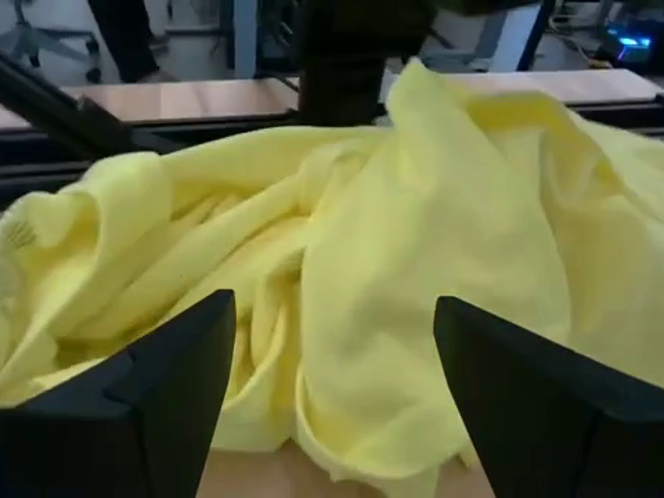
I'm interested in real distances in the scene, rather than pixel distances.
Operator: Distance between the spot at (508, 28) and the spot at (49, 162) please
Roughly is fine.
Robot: Roughly 216 cm.
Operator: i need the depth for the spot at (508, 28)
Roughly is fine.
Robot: The depth is 202 cm.
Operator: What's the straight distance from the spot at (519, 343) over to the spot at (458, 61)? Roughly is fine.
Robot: My estimate is 262 cm.
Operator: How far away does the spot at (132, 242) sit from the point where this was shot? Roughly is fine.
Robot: The camera is 17 cm from the spot at (132, 242).
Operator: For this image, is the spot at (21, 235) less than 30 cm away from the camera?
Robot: yes
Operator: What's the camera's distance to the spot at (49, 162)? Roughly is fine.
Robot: I'd say 31 cm.
